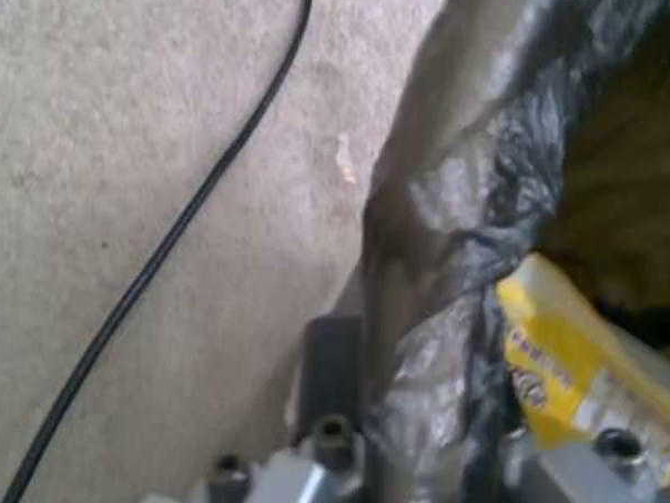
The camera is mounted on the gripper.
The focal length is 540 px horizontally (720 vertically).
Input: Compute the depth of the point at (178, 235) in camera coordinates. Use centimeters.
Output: Looks like 32cm.
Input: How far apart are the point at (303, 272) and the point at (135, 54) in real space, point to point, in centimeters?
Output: My estimate is 15cm.
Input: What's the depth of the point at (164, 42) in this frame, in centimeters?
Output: Close to 34cm.
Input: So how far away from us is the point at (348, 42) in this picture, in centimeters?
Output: I'd estimate 44cm.
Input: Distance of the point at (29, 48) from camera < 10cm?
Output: no
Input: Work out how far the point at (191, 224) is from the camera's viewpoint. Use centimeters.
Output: Around 33cm.
